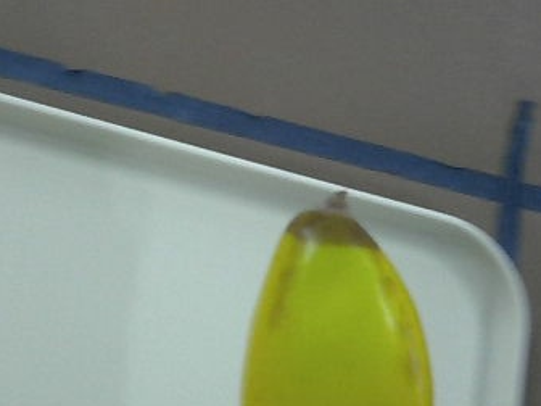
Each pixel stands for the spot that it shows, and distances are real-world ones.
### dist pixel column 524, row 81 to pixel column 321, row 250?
about 167 mm

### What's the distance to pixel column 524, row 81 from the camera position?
about 269 mm

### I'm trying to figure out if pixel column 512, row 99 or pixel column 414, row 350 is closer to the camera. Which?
pixel column 414, row 350

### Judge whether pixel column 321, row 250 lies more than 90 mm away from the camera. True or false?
true

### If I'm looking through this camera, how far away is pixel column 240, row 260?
about 251 mm

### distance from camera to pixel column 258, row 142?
about 256 mm

